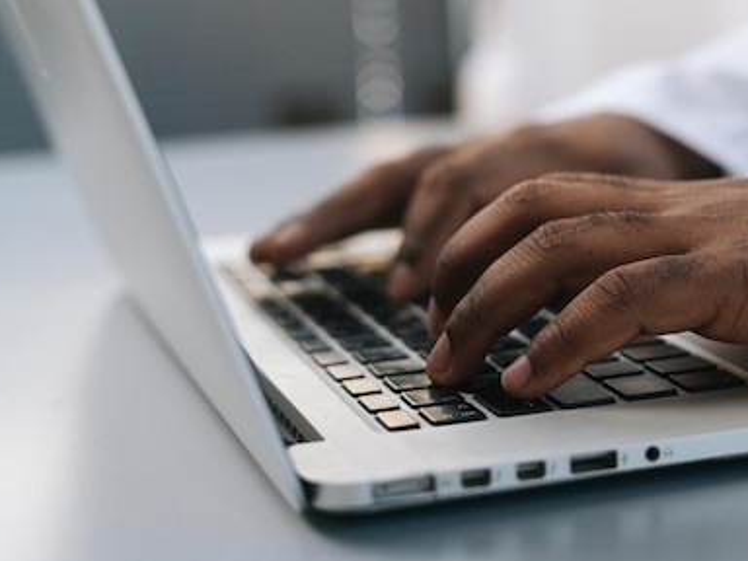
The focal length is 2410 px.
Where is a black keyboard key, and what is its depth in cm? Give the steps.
Pixel: (641, 386)
Endpoints: (604, 382), (674, 388)
Apparent size = √((674 − 604)² + (388 − 382)²) = 70 px
Actual size ≈ 2.1 cm
Distance = focal length × actual size / apparent size = 2410 × 2.1 / 70 = 72.3 cm
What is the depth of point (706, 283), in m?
0.71
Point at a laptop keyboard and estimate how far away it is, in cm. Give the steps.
Pixel: (402, 351)
Endpoints: (242, 285), (741, 382)
Apparent size = √((741 − 242)² + (382 − 285)²) = 508 px
Actual size ≈ 16.4 cm
Distance = focal length × actual size / apparent size = 2410 × 16.4 / 508 = 77.8 cm
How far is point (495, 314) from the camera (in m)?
0.73
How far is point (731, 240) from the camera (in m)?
0.73
